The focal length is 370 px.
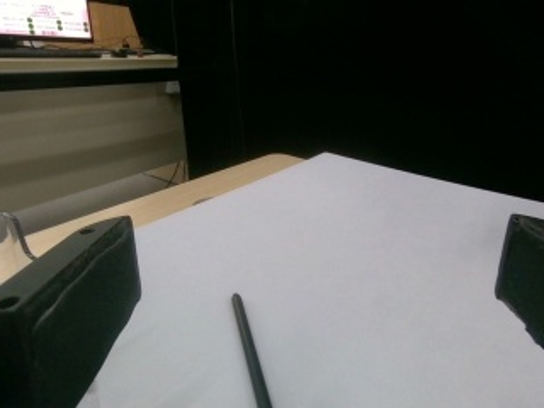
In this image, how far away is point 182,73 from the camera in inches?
50.54

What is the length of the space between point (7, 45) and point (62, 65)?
14.08 inches

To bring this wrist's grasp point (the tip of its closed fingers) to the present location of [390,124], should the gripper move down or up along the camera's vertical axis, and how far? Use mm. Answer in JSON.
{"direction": "up", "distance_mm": 254}

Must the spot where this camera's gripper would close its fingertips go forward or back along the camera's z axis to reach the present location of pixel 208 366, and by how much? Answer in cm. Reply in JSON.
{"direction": "forward", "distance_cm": 9.9}

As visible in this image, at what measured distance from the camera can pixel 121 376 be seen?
0.203 metres

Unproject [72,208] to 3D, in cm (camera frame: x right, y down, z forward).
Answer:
(-97.0, 2.1, 181.2)

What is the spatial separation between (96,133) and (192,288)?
1.471 m

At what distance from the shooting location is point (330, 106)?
126.9 centimetres

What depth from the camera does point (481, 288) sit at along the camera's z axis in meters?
0.295

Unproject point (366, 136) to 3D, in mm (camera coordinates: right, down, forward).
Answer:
(311, -221, 1205)

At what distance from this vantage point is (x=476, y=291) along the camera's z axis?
11.40 inches

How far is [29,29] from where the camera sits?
57.24 inches

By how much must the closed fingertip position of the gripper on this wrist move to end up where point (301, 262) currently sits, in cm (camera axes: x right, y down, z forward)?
(1.4, 4.3, 20.4)

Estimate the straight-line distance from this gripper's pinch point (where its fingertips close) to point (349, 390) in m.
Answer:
0.135

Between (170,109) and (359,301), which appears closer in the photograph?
(359,301)

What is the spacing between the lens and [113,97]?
1558mm

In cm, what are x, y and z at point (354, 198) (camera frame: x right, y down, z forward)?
(10.2, -0.7, 45.3)

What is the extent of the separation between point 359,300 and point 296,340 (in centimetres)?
6.6

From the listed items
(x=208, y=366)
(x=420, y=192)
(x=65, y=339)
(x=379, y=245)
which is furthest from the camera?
(x=420, y=192)

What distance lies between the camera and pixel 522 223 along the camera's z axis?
7.6 centimetres

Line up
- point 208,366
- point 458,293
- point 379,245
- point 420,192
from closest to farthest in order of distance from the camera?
point 208,366
point 458,293
point 379,245
point 420,192

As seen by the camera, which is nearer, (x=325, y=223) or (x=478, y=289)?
(x=478, y=289)

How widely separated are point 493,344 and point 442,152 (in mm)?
915

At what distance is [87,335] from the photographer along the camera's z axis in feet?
0.226

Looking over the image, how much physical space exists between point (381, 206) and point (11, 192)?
1378 millimetres

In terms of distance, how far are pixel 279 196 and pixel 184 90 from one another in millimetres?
1003

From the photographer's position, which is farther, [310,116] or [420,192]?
[310,116]
